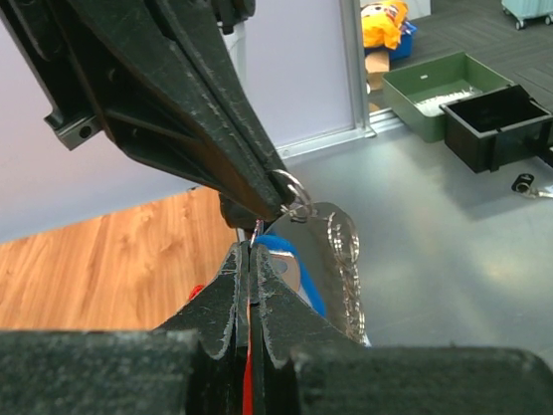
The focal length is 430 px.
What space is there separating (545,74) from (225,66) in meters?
3.050

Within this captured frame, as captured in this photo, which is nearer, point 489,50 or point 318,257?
point 318,257

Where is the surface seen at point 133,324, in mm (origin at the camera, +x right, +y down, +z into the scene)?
(-206, 169, 607)

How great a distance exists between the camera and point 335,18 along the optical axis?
30.70 inches

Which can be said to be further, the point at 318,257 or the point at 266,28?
the point at 266,28

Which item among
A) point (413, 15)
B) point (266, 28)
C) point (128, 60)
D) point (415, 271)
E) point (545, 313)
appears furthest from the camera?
point (413, 15)

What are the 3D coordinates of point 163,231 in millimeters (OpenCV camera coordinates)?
(-204, 43, 765)

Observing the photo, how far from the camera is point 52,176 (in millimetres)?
850

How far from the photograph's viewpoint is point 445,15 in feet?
12.301

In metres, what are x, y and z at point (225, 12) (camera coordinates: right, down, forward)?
(-0.056, -0.211, 0.460)

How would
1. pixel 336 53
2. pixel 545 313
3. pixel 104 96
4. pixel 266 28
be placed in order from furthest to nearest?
pixel 336 53 → pixel 266 28 → pixel 545 313 → pixel 104 96

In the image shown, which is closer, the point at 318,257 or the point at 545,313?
the point at 318,257

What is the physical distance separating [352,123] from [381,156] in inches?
5.04

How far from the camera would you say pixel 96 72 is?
15.3 cm

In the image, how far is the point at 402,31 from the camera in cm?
308.8

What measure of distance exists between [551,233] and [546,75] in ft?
8.193

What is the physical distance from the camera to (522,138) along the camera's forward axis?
0.688m

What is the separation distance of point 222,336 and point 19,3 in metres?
0.123

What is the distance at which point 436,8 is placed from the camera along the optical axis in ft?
12.857

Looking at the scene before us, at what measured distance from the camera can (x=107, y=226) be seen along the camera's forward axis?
81.4 cm

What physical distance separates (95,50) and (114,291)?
1.927 feet

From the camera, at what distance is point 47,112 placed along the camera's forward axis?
775mm

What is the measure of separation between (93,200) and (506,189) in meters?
0.779
